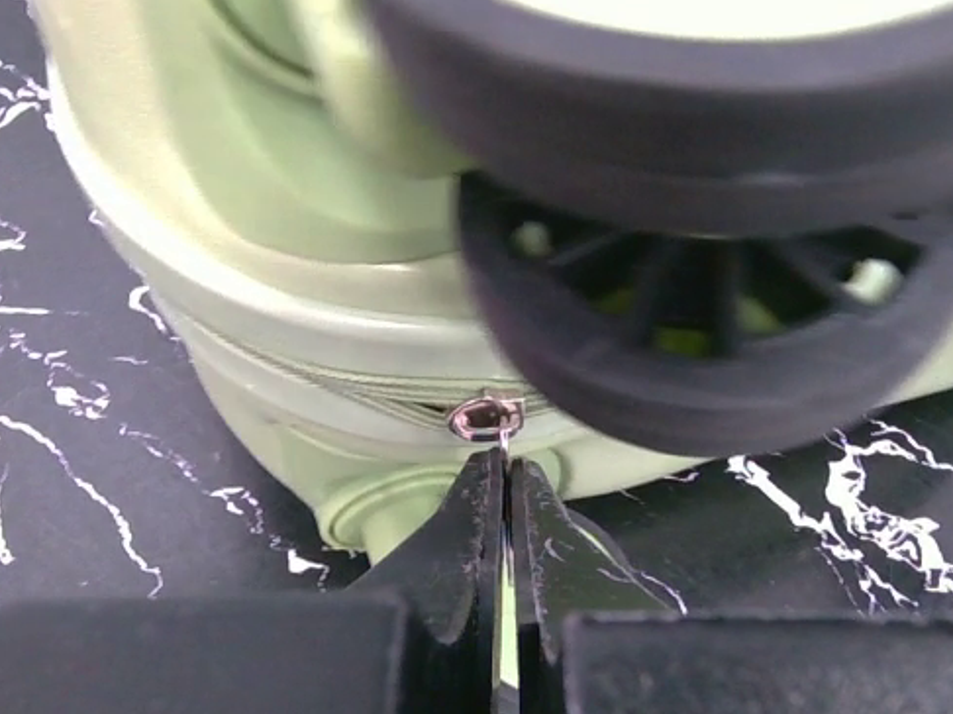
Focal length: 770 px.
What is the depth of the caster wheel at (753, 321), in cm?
7.4
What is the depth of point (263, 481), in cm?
25.4
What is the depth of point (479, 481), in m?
0.130
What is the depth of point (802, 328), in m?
0.071
